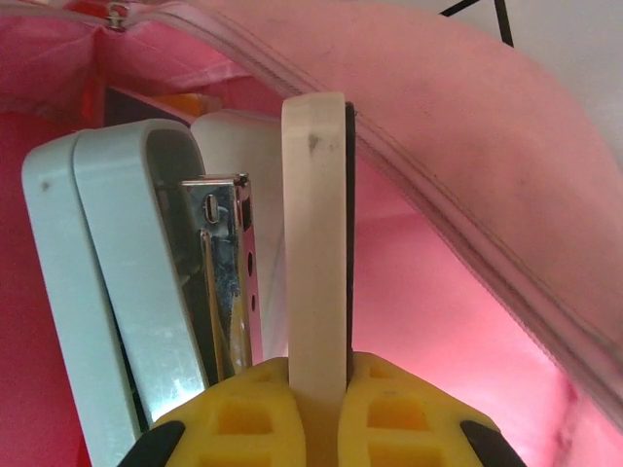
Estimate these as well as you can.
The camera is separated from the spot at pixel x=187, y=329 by 0.084 m.
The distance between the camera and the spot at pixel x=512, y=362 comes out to 0.169 m.
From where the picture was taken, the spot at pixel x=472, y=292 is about 0.176 m away.
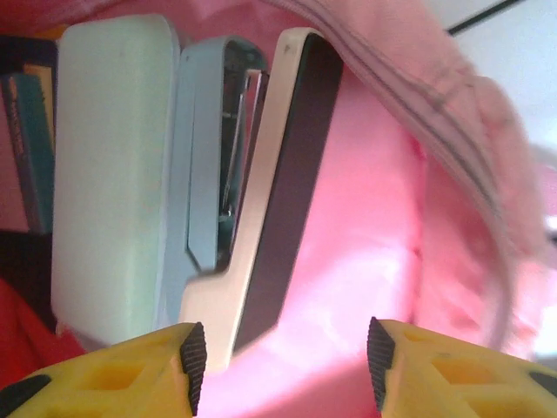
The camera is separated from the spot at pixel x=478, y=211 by 0.154 m.
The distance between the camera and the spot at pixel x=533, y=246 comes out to 0.146 m.
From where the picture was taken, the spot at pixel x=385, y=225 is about 0.177 m away.
